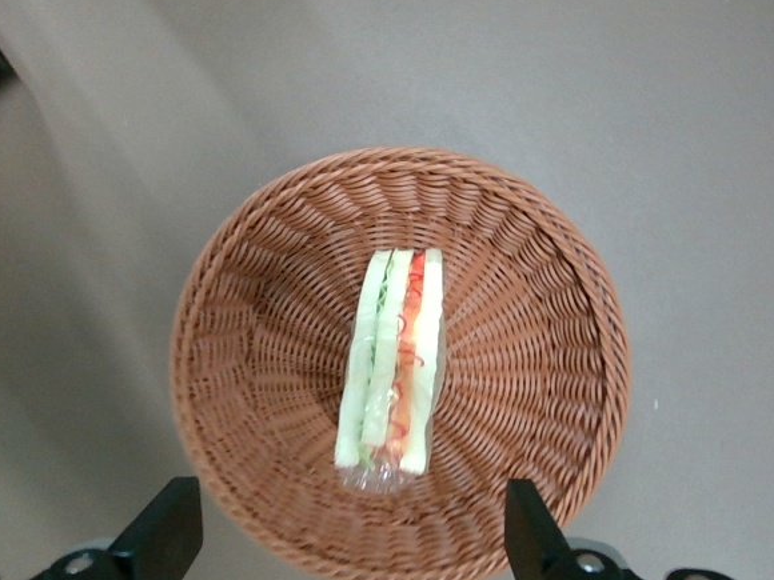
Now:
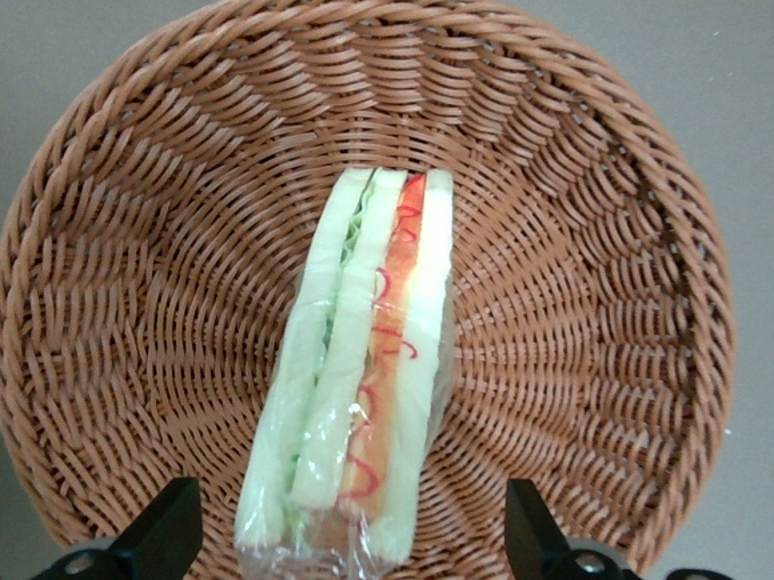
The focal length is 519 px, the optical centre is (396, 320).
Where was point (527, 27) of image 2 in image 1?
[476, 166]
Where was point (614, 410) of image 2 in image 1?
[565, 393]
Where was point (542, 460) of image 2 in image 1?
[521, 431]
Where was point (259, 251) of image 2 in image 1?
[323, 306]
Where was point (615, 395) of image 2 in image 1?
[565, 383]
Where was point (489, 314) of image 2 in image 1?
[474, 335]
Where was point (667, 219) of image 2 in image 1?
[576, 269]
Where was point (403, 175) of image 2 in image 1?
[411, 252]
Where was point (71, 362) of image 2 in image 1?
[213, 384]
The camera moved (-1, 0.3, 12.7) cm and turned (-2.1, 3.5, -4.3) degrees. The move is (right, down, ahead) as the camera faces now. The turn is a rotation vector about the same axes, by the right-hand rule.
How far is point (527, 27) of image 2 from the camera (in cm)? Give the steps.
Match in image 1: (476, 166)
Lens distortion: small
Without the rotation = (476, 166) rotated by (2.1, -3.5, 4.3) degrees = (457, 152)
Shift in y = 152 − 27 = 125 px
Pixels from centre = 152 − 320 = -168 px
Depth = (focal length × move down − pixels from centre × move ahead) ÷ shift = (519 × 0.3 − (-168) × 12.7) ÷ 125 = (155.7 − (-2133.6)) ÷ 125 = 2289.3 ÷ 125 = 18.3 cm
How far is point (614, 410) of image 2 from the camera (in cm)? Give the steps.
Match in image 1: (565, 393)
Lens distortion: small
Without the rotation = (565, 393) rotated by (2.1, -3.5, 4.3) degrees = (525, 384)
Shift in x = 525 − 614 = -89 px
Pixels from centre = 525 − 396 = 129 px
Depth = (focal length × move right − pixels from centre × move ahead) ÷ shift = (519 × (-1) − 129 × 12.7) ÷ (-89) = (-519 − 1638.3) ÷ (-89) = -2157.3 ÷ (-89) = 24.2 cm
